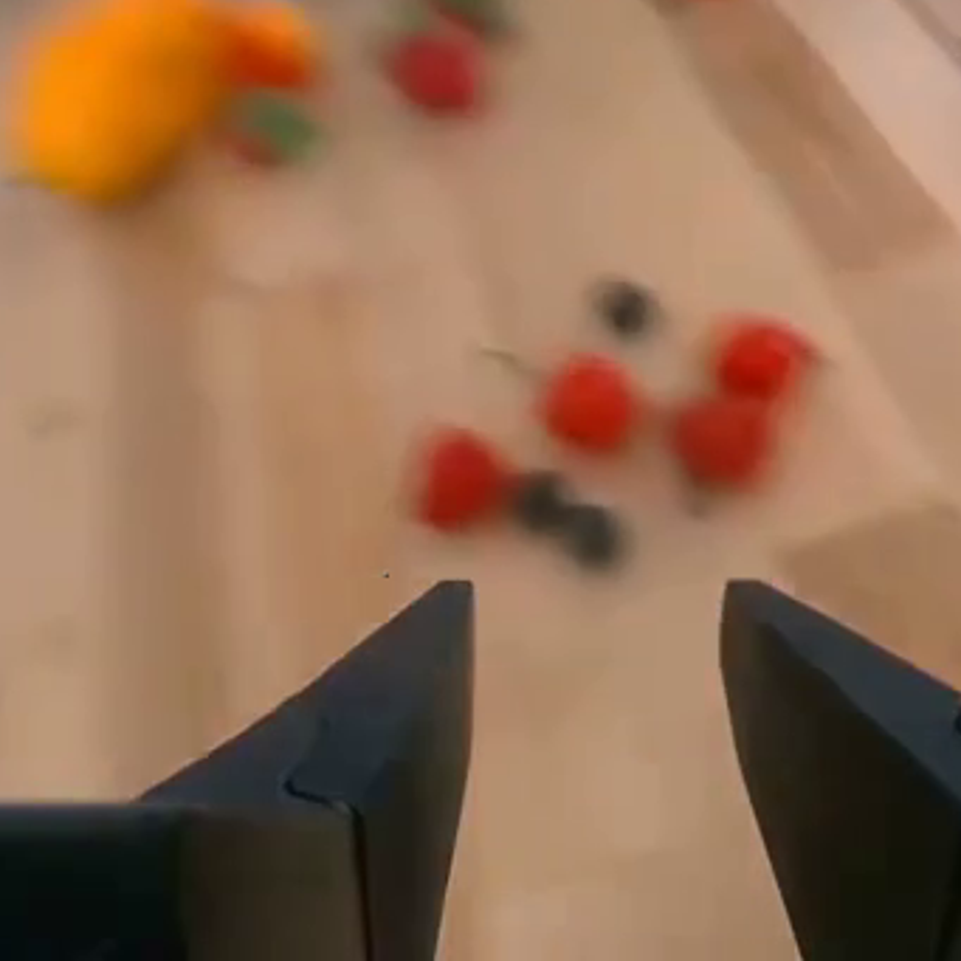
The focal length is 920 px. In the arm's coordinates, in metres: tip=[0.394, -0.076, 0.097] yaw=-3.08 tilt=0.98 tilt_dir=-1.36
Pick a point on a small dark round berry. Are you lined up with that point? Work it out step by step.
Small dark round berry: at (590, 525)
Going straight down, the gripper lands at: (683, 830)
Error right in the image ~ -0.016 m
Error up in the image ~ 0.069 m
Image right, in the arm's axes = (cos(yaw), sin(yaw)) = (cos(-3.08), sin(-3.08)) = (-0.998, -0.062)
Image up, in the arm's axes = (-sin(yaw), cos(yaw)) = (0.062, -0.998)
Move = error right * image right + error up * image up = -0.016 * (-0.998, -0.062) + 0.069 * (0.062, -0.998) = (0.020, -0.068) m
New position = tip + move = (0.394, -0.076) + (0.020, -0.068) = (0.414, -0.144) m
Distance to move = sqrt(0.020**2 + (-0.068)**2) = 0.071 m
Lined up (within 0.02 m)? 0.071 >= 0.02, so no
